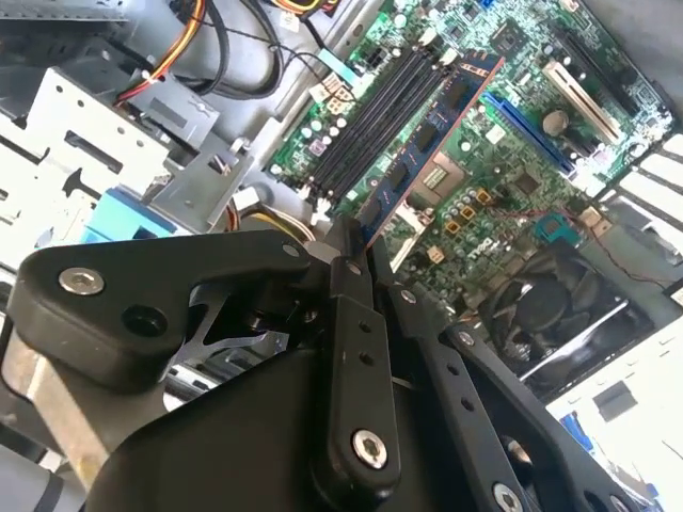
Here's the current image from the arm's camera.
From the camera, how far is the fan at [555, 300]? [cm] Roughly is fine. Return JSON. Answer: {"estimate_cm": 31}
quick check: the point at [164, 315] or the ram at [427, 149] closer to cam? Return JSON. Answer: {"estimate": "point at [164, 315]"}
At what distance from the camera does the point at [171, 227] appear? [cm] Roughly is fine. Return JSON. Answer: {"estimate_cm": 22}
